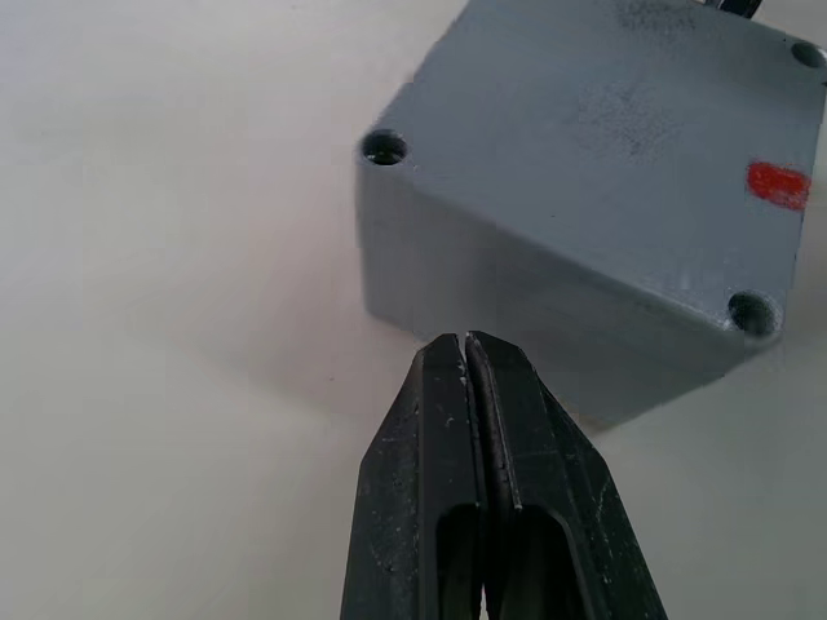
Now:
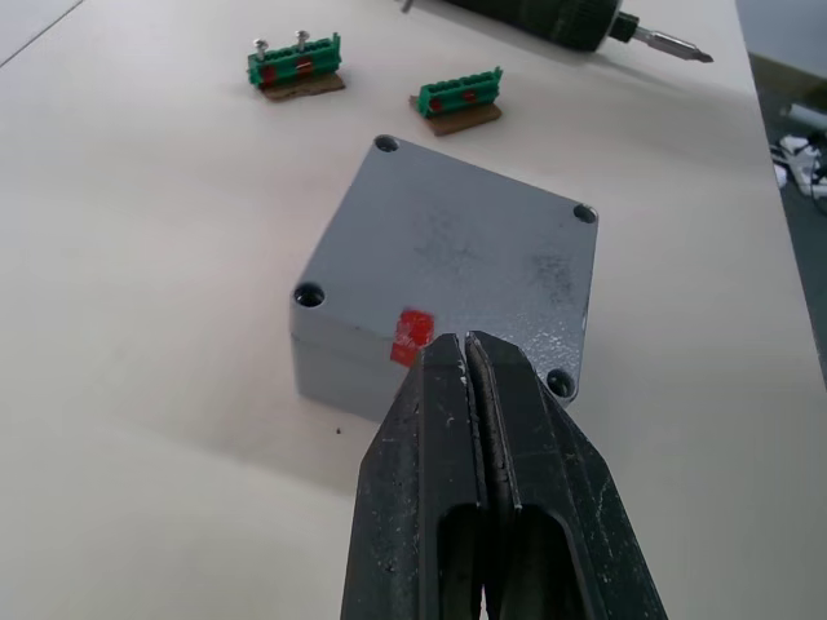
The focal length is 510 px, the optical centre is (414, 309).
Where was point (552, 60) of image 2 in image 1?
out of view
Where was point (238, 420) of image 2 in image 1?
[319, 318]
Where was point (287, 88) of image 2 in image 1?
out of view
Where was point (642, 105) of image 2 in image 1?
out of view
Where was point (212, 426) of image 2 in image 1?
[288, 324]
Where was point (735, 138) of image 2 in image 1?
out of view
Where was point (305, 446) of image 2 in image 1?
[403, 351]
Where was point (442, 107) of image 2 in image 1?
out of view
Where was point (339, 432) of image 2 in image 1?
hidden
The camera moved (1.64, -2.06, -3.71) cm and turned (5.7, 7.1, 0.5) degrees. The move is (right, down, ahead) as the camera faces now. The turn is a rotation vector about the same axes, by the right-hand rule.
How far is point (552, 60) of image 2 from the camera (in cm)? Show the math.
Same point in image 1: out of view, so can't triangulate
Depth by eye ≈ 32.2 cm
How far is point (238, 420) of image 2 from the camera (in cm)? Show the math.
Same point in image 1: (319, 318)
Lens distortion: small
Corrected for the turn = (319, 318) rotated by (-5.7, -7.1, -0.5) degrees = (251, 371)
Shift in y = 371 - 420 = -49 px
Pixels from centre = 371 - 309 = 62 px
Depth = (focal length · move down - pixels from centre · move ahead) / shift = (510 · (-2.06) - 62 · (-3.71)) / (-49) = (-1050.6 - (-230.02)) / (-49) = -820.58 / (-49) = 16.7 cm
